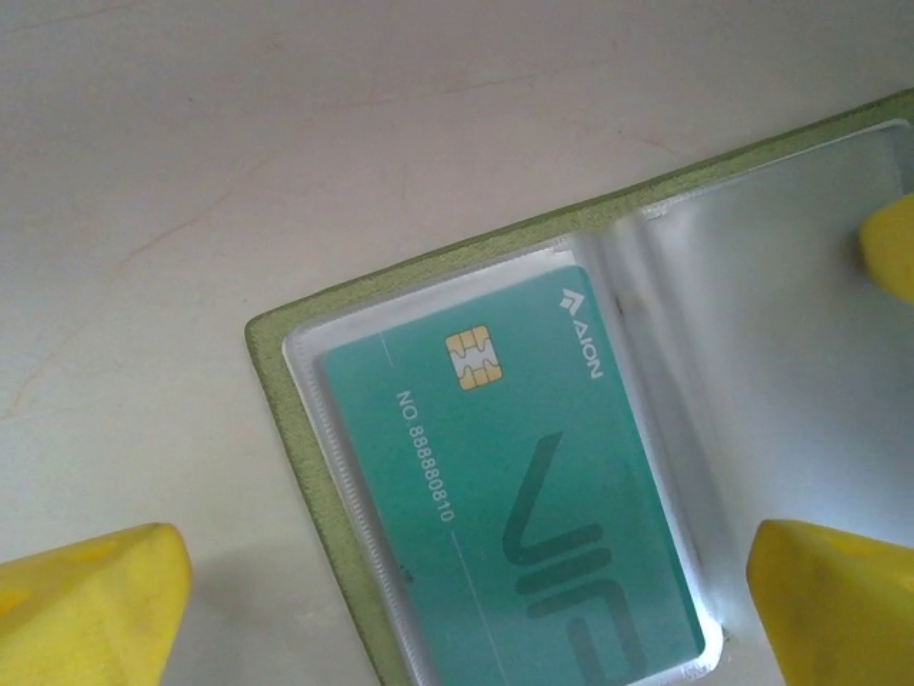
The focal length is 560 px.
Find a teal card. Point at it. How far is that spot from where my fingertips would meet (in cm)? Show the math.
Where the fingertips would meet: at (467, 551), depth: about 9.4 cm
Teal card: at (483, 410), depth: about 11.4 cm
Ahead = object depth - fingertip depth = 11.4 - 9.4 = 2.0 cm
Right of the fingertips: about 0.4 cm
Down from the fingertips: about -2.1 cm
Total distance = sqrt(ahead^2 + right^2 + down^2) = sqrt(2.0^2 + 0.4^2 + (-2.1)^2) = 2.9 cm
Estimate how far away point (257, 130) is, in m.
0.12
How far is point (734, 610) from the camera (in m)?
0.13
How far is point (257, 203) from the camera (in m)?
0.12
